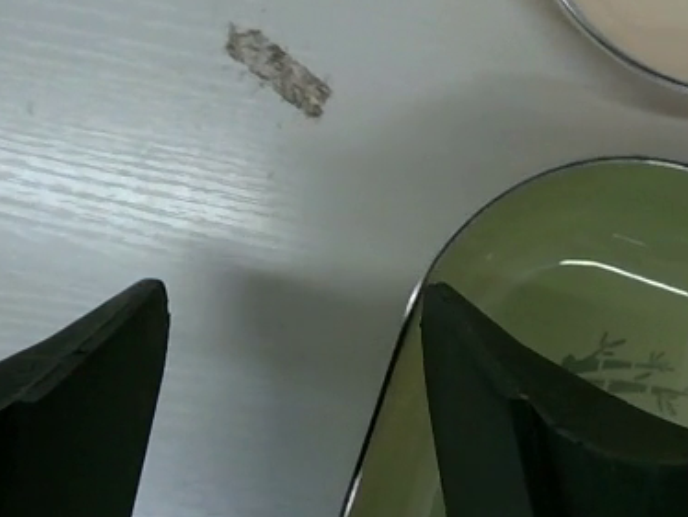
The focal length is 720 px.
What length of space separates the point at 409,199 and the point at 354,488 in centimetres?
7.3

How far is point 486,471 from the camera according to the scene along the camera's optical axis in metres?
0.094

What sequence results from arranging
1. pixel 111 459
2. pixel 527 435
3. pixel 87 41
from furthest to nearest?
pixel 87 41 → pixel 111 459 → pixel 527 435

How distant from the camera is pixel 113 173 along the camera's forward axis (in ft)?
0.593

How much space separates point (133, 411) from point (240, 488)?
0.235 ft

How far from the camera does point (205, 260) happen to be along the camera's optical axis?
7.20 inches

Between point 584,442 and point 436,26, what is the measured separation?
133 mm

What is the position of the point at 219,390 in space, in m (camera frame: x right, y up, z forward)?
(-0.032, -0.033, 0.185)

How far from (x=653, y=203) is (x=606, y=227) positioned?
1.2cm

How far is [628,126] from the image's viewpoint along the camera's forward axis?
0.600 ft

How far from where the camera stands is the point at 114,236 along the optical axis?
182 mm

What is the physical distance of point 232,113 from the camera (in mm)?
180

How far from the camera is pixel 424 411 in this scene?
184 mm

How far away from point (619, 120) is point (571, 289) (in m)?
0.045

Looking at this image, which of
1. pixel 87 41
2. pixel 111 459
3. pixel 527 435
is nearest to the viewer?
pixel 527 435

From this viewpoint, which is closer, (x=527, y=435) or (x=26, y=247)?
(x=527, y=435)

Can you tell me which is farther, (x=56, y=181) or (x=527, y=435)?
(x=56, y=181)

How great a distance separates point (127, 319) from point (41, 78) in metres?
0.091

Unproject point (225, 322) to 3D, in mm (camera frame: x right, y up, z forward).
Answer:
(-30, -16, 184)

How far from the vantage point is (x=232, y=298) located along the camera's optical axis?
0.603 ft

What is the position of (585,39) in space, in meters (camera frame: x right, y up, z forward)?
(0.061, 0.056, 0.181)

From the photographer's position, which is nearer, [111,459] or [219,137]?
[111,459]

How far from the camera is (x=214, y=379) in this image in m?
0.185
